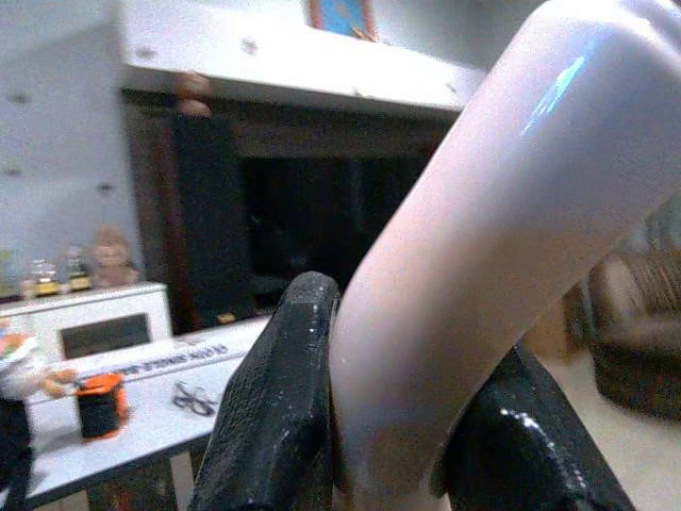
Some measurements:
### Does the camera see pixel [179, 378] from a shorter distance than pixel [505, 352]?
No.

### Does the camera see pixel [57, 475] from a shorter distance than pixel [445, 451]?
No.

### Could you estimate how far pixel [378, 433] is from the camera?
0.062 meters.

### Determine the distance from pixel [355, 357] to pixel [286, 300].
0.018 meters.

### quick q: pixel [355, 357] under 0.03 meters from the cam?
No.

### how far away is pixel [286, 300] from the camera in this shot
0.074 meters.

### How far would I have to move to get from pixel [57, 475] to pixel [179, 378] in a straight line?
0.324 meters.

